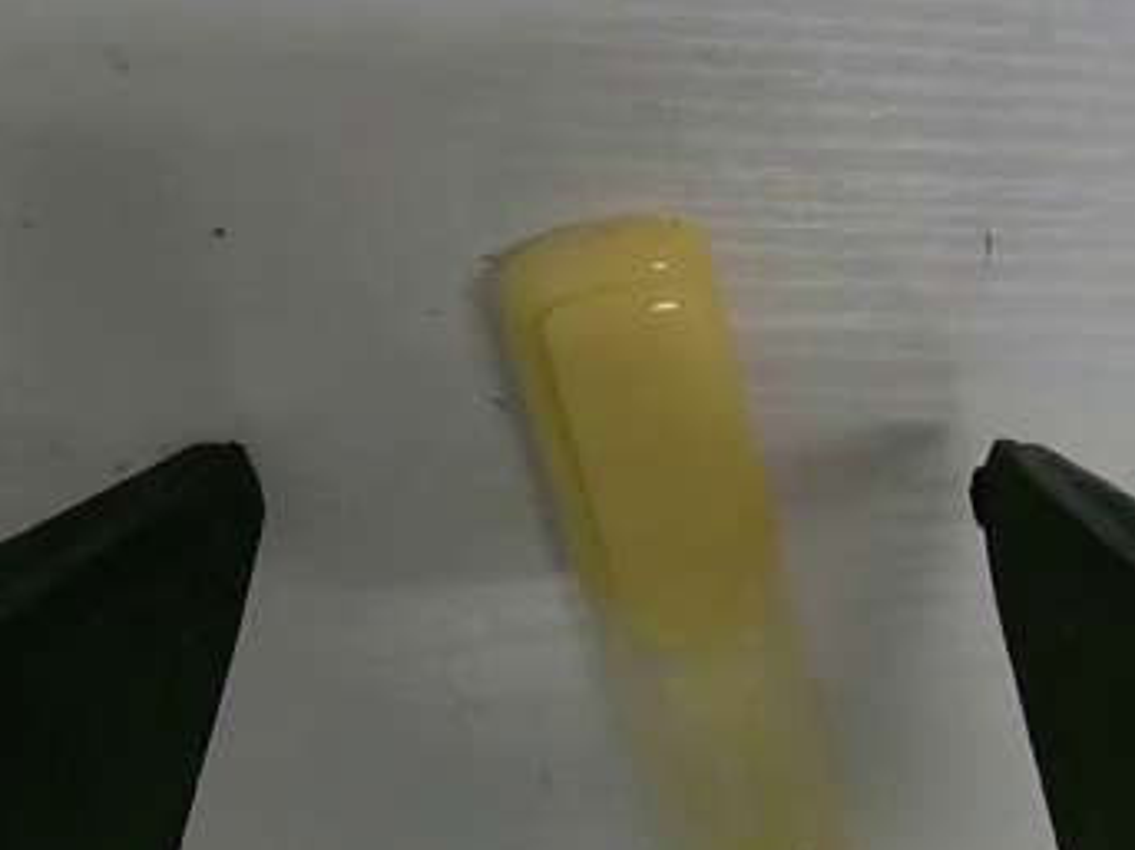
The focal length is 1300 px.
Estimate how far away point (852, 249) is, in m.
0.147
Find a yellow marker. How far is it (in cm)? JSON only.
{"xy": [617, 332], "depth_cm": 13.4}
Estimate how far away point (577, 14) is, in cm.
13.7
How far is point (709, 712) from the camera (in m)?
0.154
